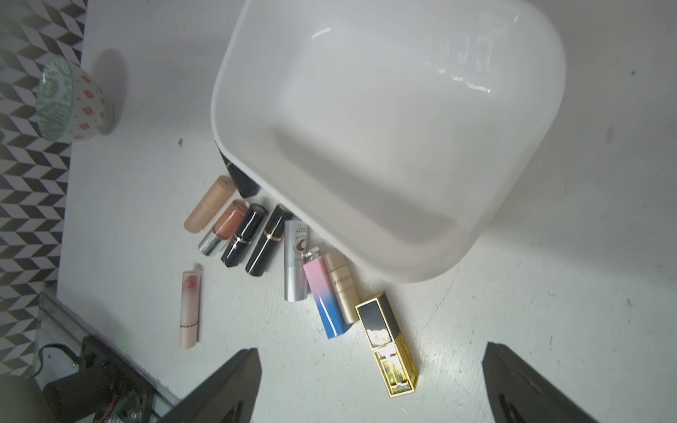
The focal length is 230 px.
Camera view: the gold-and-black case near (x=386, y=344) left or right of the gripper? right
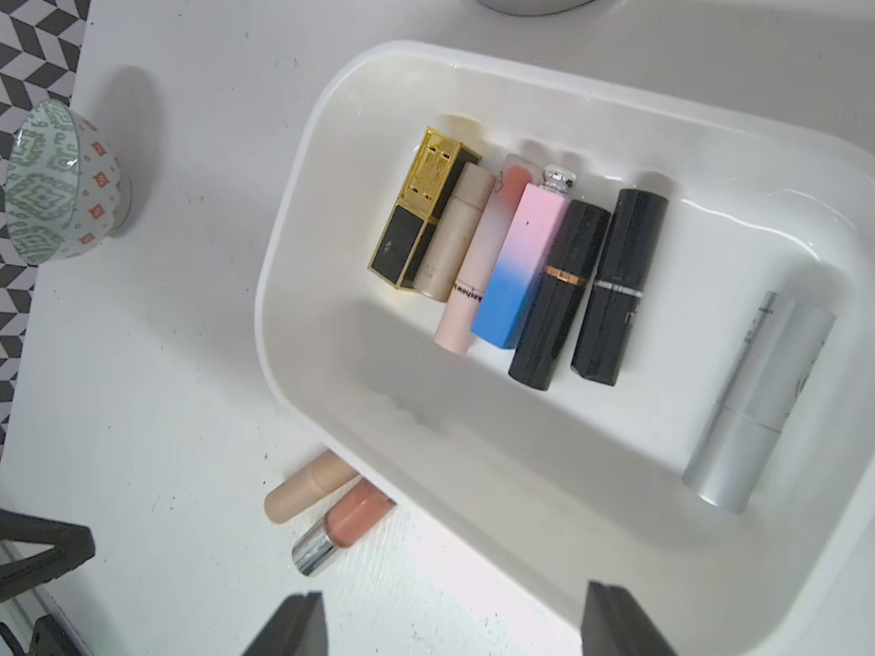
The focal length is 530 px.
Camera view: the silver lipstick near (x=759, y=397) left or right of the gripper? right
